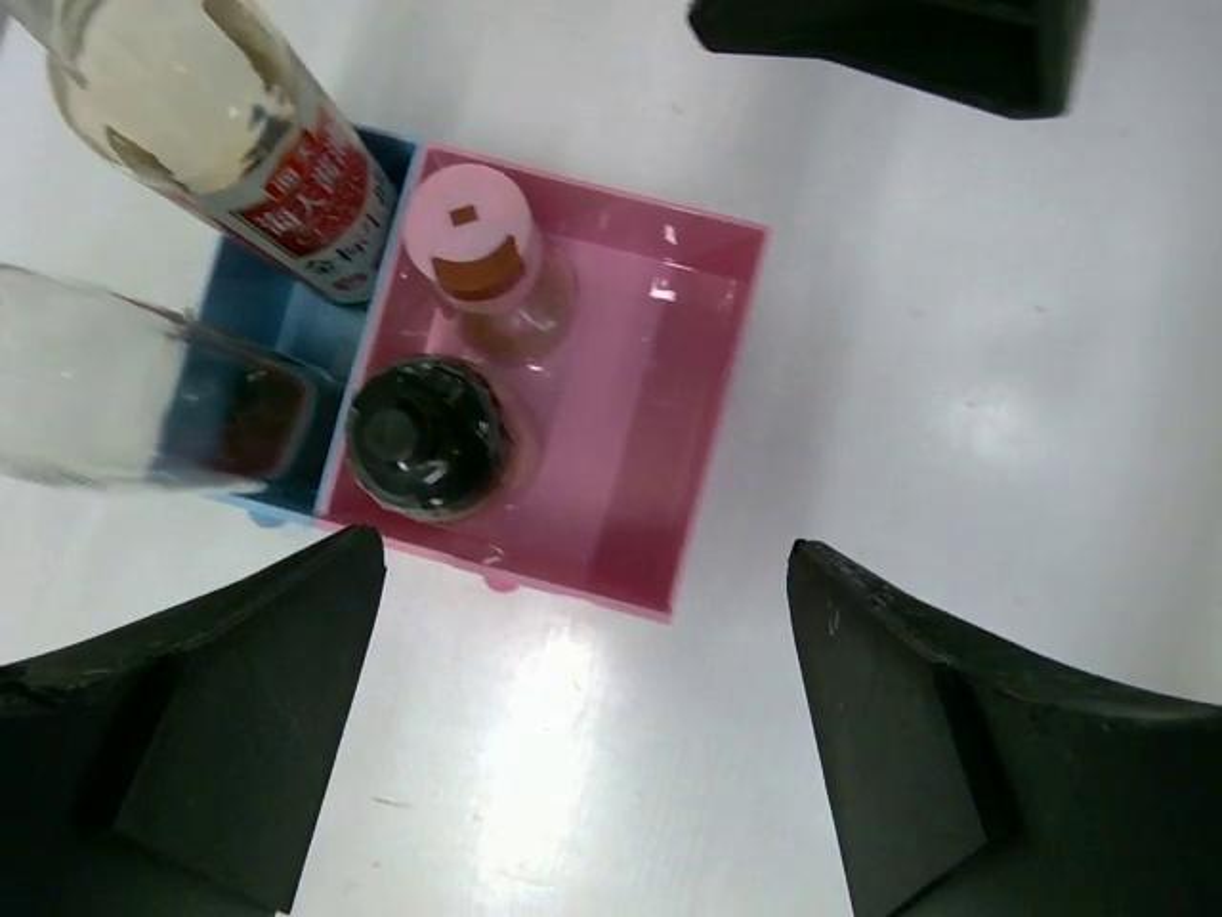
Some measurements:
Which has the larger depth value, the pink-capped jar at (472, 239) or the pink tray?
The pink tray.
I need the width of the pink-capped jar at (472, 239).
44 mm.
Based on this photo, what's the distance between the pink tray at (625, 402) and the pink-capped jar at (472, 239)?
129 mm.
